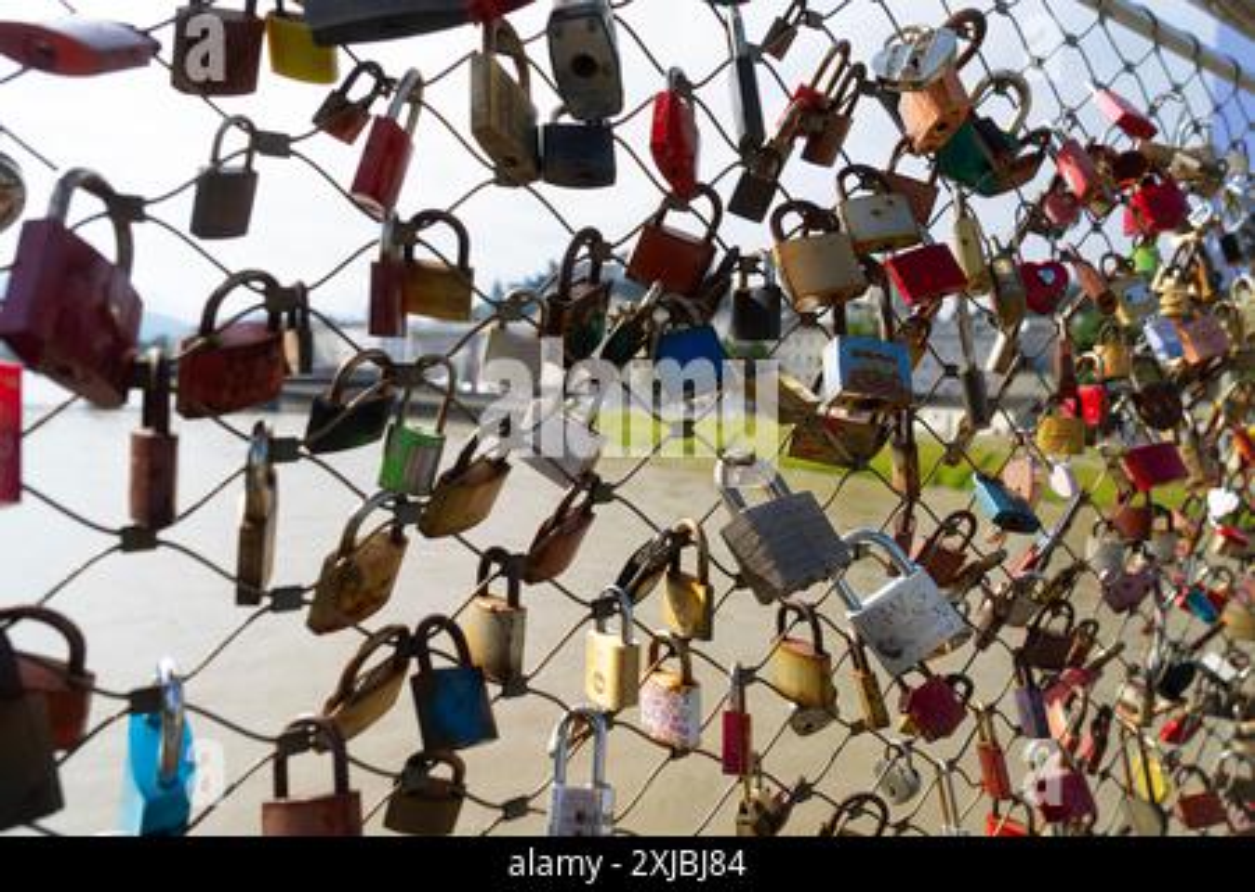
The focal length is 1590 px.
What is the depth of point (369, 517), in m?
0.655
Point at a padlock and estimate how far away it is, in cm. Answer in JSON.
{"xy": [257, 522], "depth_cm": 60.2}
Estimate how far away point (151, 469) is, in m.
0.575
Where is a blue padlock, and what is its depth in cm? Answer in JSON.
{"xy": [160, 765], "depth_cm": 57.8}
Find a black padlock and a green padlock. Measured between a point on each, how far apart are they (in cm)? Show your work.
Black padlock: at (227, 190), depth ≈ 62.3 cm
Green padlock: at (416, 441), depth ≈ 64.6 cm
Offset across the image ≈ 12.2 cm
Depth offset = 64.6 − 62.3 = 2.3 cm
Total distance = √(offset across the image² + depth offset²) = √(12.2² + 2.3²) = 12.4 cm
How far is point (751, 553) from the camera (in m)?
0.721
